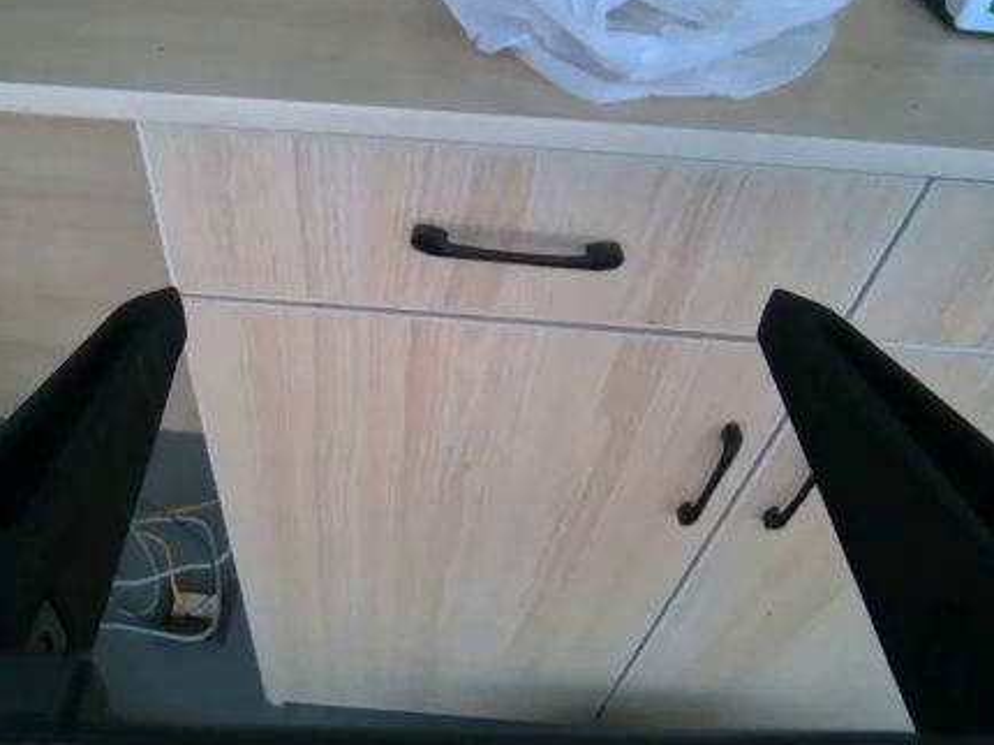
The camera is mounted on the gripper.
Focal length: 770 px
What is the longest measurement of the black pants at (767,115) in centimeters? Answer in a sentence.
This photo doesn't show any black pants.
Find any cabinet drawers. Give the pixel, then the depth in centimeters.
(331,214), 46.0 centimeters
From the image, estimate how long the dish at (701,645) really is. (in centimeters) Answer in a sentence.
I don't see any dish in this image.
